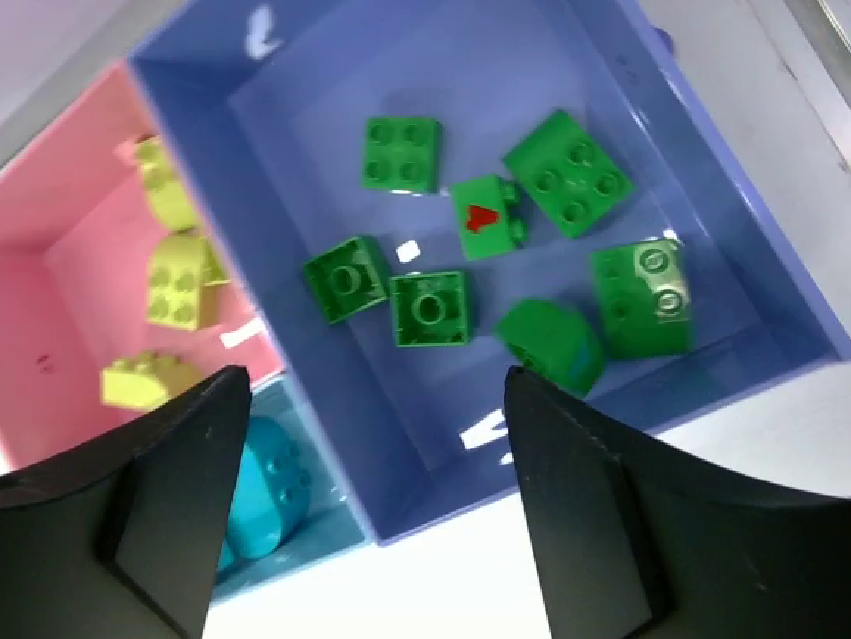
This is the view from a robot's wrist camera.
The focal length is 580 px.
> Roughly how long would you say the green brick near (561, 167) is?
Probably 45 mm.
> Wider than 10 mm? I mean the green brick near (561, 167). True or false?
True.
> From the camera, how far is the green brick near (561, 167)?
Estimated at 230 mm.
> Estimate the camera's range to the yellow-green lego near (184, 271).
296 mm from the camera.
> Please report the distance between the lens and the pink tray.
It's roughly 348 mm from the lens.
